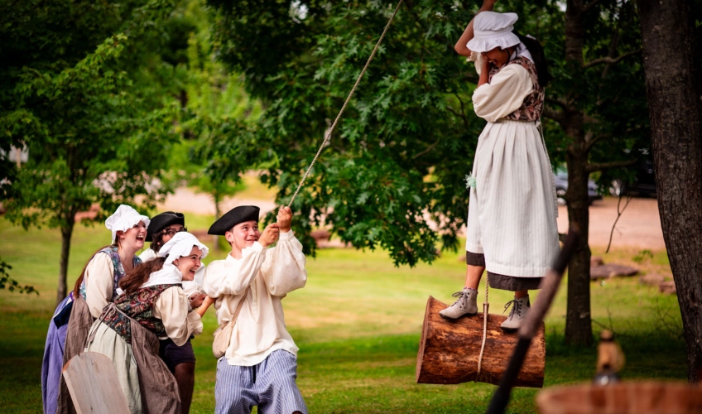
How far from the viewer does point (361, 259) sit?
54.3 meters

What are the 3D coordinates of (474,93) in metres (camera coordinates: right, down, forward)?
(0.78, -0.72, 9.40)

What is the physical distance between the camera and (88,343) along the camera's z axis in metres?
9.95

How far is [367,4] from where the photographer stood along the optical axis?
66.3 feet

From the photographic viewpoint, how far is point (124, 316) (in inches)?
391

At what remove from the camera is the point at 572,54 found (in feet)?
67.4

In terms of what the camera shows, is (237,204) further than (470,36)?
Yes

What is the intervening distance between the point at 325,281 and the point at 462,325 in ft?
117

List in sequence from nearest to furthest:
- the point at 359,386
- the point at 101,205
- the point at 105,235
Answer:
the point at 359,386 < the point at 101,205 < the point at 105,235

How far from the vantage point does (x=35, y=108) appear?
62.3 ft

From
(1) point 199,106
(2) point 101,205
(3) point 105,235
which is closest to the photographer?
(2) point 101,205

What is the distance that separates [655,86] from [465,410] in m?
4.90

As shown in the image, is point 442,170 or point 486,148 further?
point 442,170

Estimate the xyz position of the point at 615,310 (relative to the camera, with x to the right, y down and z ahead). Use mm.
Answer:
(5957, 2340, 33375)

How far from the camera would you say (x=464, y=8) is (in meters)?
16.8

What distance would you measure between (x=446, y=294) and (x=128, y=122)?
1835 centimetres

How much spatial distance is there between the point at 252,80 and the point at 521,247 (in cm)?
1423

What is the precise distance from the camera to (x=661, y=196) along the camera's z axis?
10328 millimetres

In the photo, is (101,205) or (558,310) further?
(558,310)

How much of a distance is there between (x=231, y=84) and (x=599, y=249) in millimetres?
14463

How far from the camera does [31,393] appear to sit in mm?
17094

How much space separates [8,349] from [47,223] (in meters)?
6.48

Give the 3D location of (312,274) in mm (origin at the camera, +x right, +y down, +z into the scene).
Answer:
(-1238, 2170, 47656)
